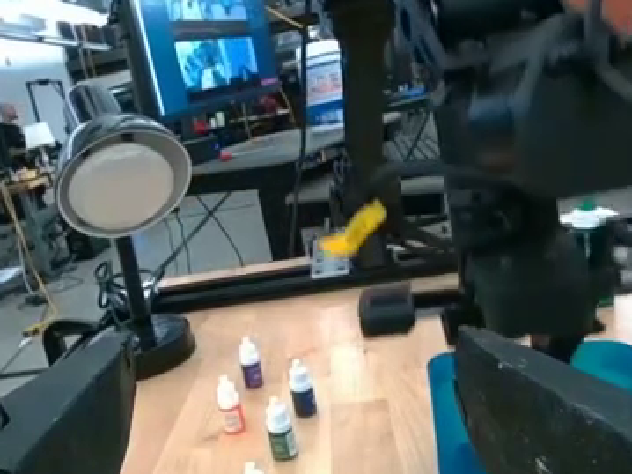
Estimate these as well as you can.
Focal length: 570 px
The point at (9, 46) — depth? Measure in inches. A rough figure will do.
Approximately 178 inches.
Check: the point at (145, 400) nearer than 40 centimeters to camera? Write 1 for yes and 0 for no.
0
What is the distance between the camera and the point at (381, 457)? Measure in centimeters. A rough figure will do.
Looks like 42 centimeters.
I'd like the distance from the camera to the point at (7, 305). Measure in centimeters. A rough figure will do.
It's 352 centimeters away.
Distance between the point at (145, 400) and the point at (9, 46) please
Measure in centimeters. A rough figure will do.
That's roughly 497 centimeters.
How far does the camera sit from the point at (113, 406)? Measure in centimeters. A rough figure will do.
About 9 centimeters.
